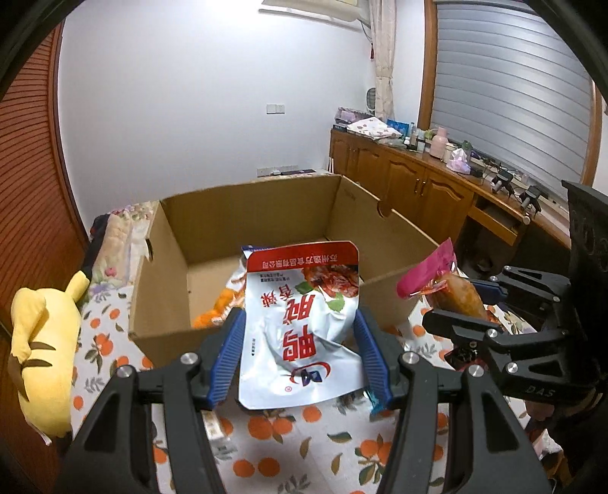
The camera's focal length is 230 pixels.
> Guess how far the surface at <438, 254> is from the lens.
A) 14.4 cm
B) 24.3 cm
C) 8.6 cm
A
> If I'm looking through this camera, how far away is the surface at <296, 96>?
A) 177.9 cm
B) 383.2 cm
A
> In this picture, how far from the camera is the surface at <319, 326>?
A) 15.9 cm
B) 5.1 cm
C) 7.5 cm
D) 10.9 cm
D
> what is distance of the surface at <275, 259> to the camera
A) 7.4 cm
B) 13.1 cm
B
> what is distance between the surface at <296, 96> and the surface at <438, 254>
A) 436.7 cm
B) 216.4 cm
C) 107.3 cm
B
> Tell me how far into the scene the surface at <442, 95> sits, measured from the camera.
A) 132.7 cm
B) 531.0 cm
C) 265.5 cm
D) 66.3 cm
A
